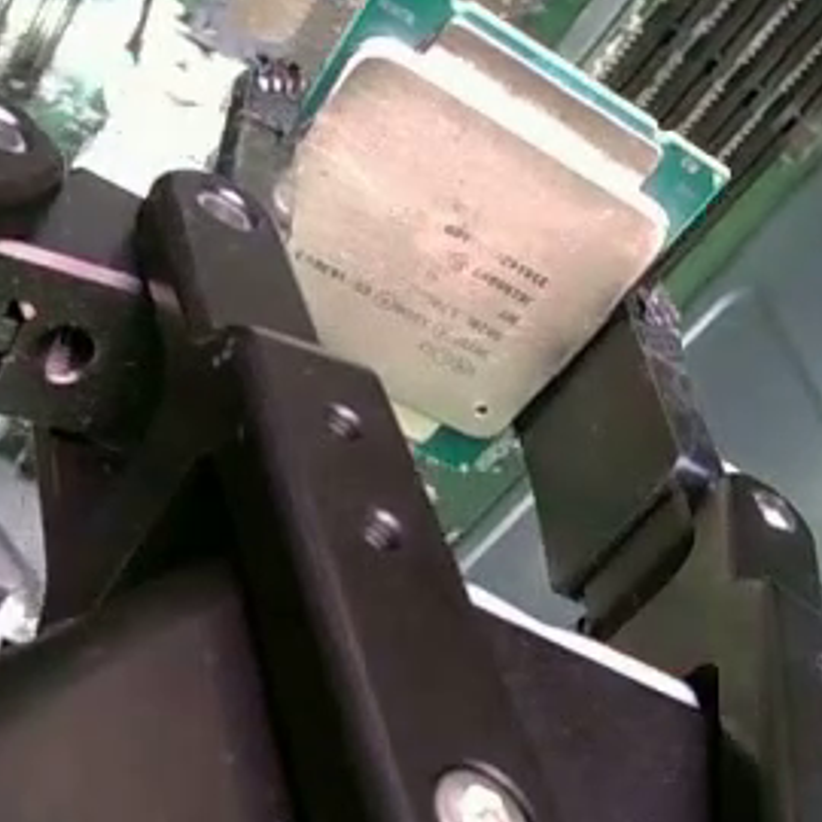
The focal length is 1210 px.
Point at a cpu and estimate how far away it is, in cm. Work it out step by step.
Location: (473, 223)
Endpoints: (305, 114), (607, 315)
Apparent size = √((607 − 305)² + (315 − 114)²) = 363 px
Real size ≈ 4.5 cm
Distance from the camera = focal length × real size / apparent size = 1210 × 4.5 / 363 = 15.0 cm
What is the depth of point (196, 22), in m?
0.214
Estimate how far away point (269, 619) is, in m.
0.079
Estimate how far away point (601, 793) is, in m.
0.084
